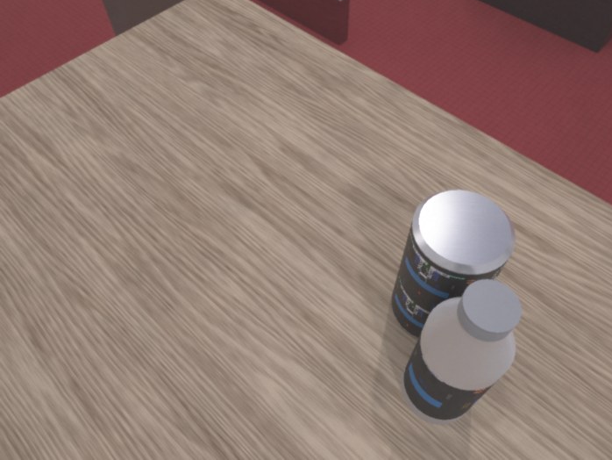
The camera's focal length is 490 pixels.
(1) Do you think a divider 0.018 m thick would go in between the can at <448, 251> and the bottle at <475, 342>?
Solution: No.
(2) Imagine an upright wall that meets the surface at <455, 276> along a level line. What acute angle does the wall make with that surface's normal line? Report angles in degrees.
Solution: 89°.
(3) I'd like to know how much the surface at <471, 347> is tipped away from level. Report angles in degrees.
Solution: 65°.
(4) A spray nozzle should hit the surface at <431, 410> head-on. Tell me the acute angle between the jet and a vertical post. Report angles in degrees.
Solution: 90°.
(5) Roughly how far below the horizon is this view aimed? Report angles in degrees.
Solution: 56°.
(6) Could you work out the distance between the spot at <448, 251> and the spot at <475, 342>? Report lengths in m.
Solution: 0.063 m.
